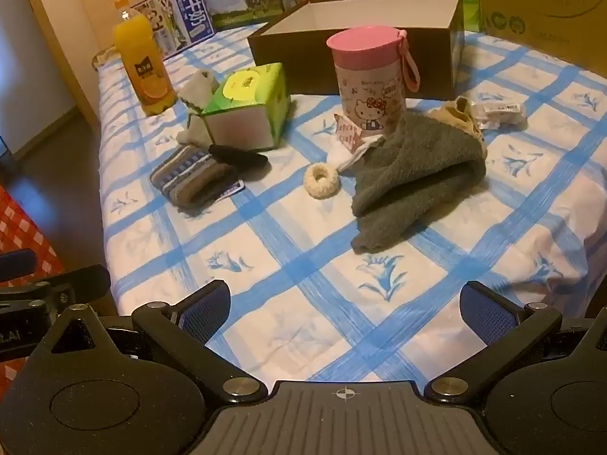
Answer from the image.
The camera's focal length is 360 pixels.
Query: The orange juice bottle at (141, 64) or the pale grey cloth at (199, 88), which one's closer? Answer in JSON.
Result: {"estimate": "pale grey cloth"}
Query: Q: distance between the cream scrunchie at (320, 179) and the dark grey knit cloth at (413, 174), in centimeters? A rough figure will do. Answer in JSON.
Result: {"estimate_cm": 13}
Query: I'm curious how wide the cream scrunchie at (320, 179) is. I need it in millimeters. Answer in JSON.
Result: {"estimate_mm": 42}
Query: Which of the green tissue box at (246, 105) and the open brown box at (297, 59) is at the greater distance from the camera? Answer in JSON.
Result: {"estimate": "open brown box"}
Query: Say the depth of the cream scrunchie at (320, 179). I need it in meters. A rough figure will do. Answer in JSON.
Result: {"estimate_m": 0.43}
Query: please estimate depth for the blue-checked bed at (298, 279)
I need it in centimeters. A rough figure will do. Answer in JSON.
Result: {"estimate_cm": 33}
